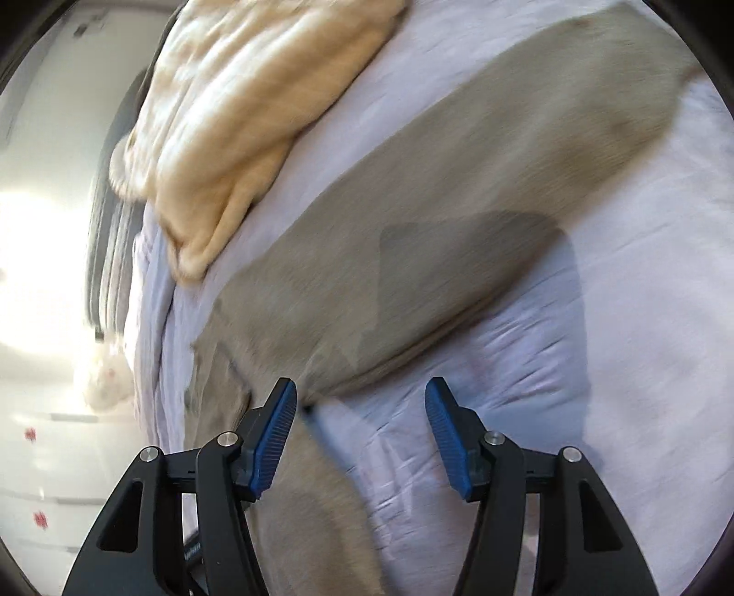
Q1. What's the camera depth reading for the cream garment at (x=239, y=129) (cm)? A rough figure will do.
A1. 21

Q2. Which is nearer to the camera, would you say: pixel (x=577, y=333) or pixel (x=145, y=415)?
A2. pixel (x=577, y=333)

Q3. how far away is pixel (x=269, y=379) from the camera in this shot
Give it in cm. A rough figure will do.
A3. 23

Q4. What's the camera's distance to pixel (x=170, y=184) (cm)? A rough figure will do.
A4. 24

Q5. Can you tell how far pixel (x=365, y=87) is from the camera (cm)? A rough figure will do.
A5. 19

Q6. Need to know if pixel (x=410, y=190) is further from the camera than pixel (x=342, y=160). Reply YES or NO.
A6. NO.

Q7. Distance of pixel (x=577, y=333) relative to the cream garment at (x=239, y=129) (cm)? A rough figure will do.
A7. 30

